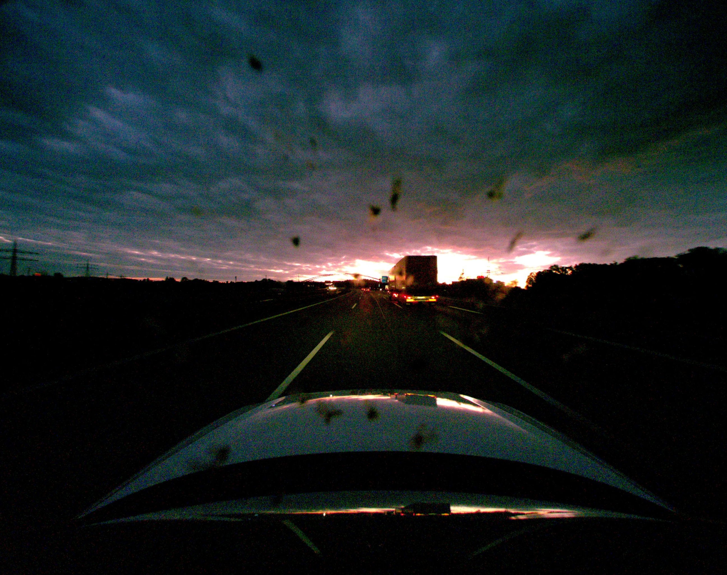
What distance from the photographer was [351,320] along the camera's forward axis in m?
12.5

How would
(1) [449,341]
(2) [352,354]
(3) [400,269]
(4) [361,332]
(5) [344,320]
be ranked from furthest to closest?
1. (3) [400,269]
2. (5) [344,320]
3. (4) [361,332]
4. (1) [449,341]
5. (2) [352,354]

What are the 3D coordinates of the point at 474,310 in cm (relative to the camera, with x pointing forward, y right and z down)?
(1638, 635, 149)

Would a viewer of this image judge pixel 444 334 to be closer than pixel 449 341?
No

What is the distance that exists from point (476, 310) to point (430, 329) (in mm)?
8006

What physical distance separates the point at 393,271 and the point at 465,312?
16007 millimetres

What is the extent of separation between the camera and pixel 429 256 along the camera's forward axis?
66.0 ft

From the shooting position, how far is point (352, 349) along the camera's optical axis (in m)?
6.59

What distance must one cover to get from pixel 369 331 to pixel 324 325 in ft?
8.27

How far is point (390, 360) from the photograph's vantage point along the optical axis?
556 centimetres

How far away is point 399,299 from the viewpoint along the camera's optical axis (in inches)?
1040

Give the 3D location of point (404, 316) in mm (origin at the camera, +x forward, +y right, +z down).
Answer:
(13955, 1821, 1535)

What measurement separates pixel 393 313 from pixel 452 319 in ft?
13.3

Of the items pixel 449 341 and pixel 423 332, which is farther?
pixel 423 332

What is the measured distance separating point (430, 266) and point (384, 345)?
14098 mm

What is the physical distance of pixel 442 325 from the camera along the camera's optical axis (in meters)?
10.3

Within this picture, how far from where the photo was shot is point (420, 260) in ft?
66.0

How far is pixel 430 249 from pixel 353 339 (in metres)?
13.9

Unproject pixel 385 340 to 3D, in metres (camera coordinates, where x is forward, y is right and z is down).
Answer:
(7.66, 0.47, 1.52)

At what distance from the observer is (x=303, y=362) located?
17.9ft

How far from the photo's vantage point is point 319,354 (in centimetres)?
614

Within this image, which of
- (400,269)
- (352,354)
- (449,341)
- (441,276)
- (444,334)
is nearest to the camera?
(352,354)
